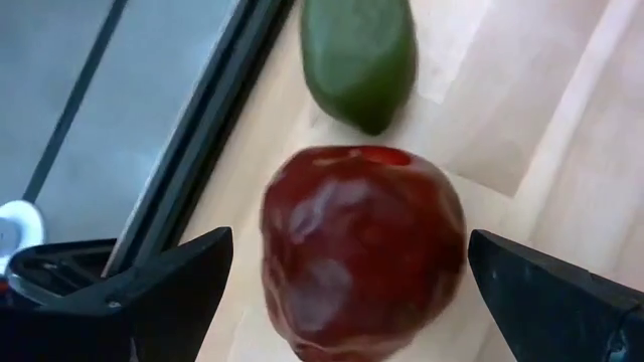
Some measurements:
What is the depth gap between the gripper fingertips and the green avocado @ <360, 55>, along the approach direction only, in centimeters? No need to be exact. 4
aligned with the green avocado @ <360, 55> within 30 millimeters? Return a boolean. false
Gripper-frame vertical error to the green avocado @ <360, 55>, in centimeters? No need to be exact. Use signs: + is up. 6
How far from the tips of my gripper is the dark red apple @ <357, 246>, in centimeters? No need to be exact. 2
